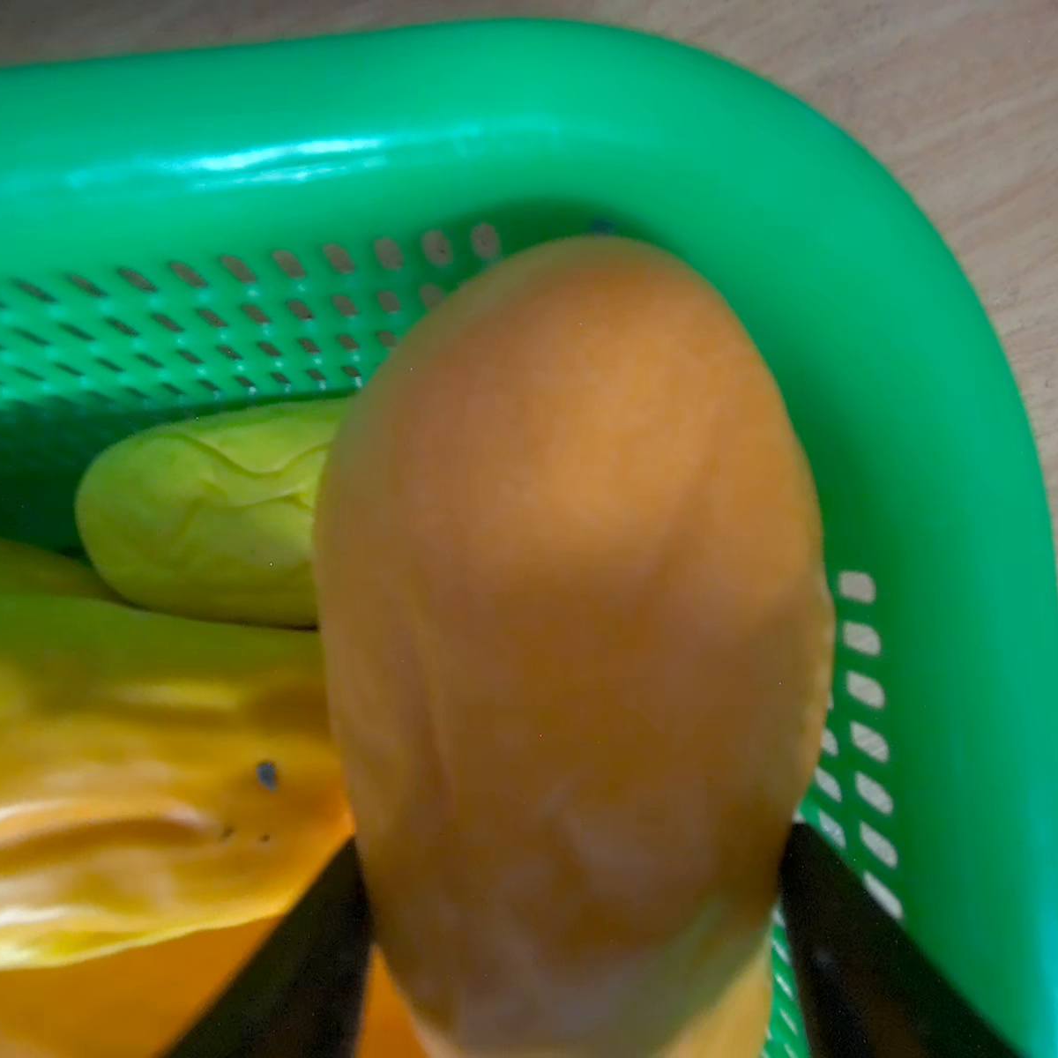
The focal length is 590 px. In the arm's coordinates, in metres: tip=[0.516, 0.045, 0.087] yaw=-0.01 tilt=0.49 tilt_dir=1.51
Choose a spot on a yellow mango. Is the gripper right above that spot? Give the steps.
Yellow mango: at (32, 780)
Spot straight below the gripper: (557, 724)
Offset right in the picture ≈ -0.080 m
Offset up in the picture ≈ 0.013 m (as if seen from straight overhead; perspective puts the point's pixel below the landing spot)
Picture right, in the arm's axes = (cos(yaw), sin(yaw)) = (cos(-0.01), sin(-0.01)) = (1.000, -0.010)
Picture up, in the arm's axes = (-sin(yaw), cos(yaw)) = (0.010, 1.000)
Move = offset right × picture right + offset up × picture up = -0.080 × (1.000, -0.010) + 0.013 × (0.010, 1.000) = (-0.080, 0.014) m
New position = tip + move = (0.516, 0.045) + (-0.080, 0.014) = (0.436, 0.059) m
Distance to move = √((-0.080)² + 0.014²) = 0.081 m
Lined up (within 0.02 m)? 0.081 ≥ 0.02, so no
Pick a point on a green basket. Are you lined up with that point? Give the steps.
Green basket: at (19, 262)
Spot straight below the gripper: (557, 724)
Offset right in the picture ≈ -0.078 m
Offset up in the picture ≈ 0.084 m
Picture right, in the arm's axes = (cos(yaw), sin(yaw)) = (cos(-0.01), sin(-0.01)) = (1.000, -0.010)
Picture up, in the arm's axes = (-sin(yaw), cos(yaw)) = (0.010, 1.000)
Move = offset right × picture right + offset up × picture up = -0.078 × (1.000, -0.010) + 0.084 × (0.010, 1.000) = (-0.077, 0.085) m
New position = tip + move = (0.516, 0.045) + (-0.077, 0.085) = (0.439, 0.130) m
Distance to move = √((-0.077)² + 0.085²) = 0.115 m
Lined up (within 0.02 m)? 0.115 ≥ 0.02, so no
